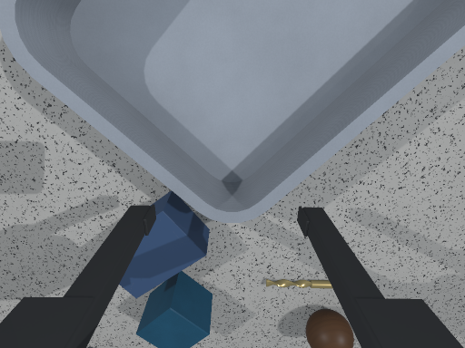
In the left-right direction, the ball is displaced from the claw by 8.3 cm to the right.
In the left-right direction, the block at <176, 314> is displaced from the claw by 3.8 cm to the left.
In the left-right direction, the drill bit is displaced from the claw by 6.3 cm to the right.
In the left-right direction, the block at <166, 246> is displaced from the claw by 4.1 cm to the left.
